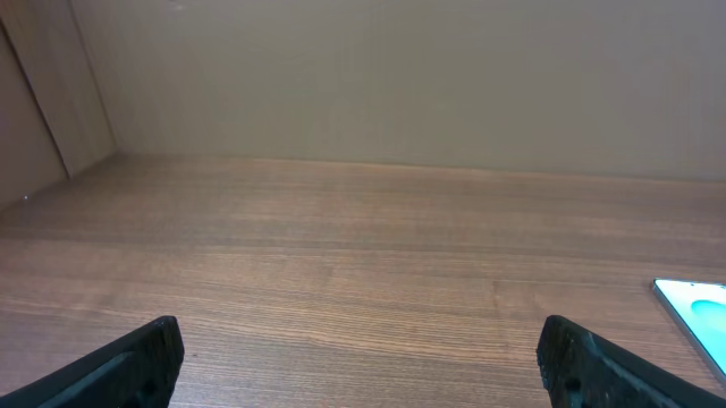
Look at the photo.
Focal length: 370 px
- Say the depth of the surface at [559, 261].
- 40.5 centimeters
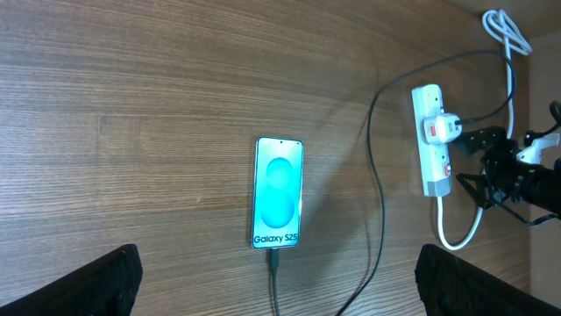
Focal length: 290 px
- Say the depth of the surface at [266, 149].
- 37.4 centimeters
